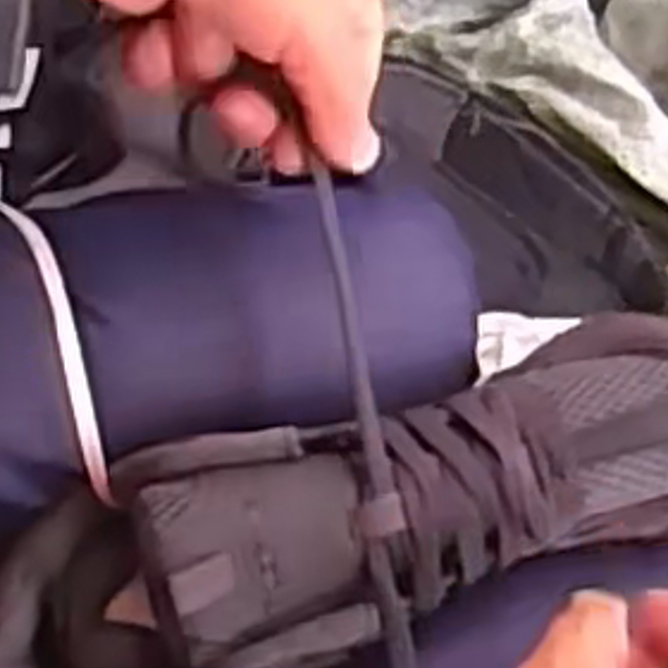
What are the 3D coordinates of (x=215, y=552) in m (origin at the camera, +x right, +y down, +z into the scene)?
(-0.032, 0.060, 0.403)

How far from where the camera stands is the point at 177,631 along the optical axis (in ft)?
1.364

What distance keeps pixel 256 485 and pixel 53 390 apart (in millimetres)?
77

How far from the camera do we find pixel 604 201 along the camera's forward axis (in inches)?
30.66

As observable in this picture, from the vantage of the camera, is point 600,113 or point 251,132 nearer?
point 251,132

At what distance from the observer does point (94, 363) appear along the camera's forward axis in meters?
0.453

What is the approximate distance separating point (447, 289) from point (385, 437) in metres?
0.076

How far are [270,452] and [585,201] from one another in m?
0.398

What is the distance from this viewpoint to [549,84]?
0.824 meters

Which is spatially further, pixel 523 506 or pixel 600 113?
pixel 600 113

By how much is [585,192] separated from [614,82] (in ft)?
0.274

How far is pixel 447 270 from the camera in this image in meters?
0.486

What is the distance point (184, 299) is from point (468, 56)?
43.5cm

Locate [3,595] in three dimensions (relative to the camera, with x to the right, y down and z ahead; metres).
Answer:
(-0.100, 0.079, 0.446)

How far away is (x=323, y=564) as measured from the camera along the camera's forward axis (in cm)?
41.5

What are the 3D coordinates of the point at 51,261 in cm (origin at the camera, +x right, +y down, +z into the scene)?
(-9.0, -2.3, 46.1)

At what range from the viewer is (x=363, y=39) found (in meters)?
0.413

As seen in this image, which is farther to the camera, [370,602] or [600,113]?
[600,113]

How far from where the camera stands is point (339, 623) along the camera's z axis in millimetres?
412

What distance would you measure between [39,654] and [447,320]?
0.168 meters

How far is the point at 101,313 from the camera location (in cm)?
45.6
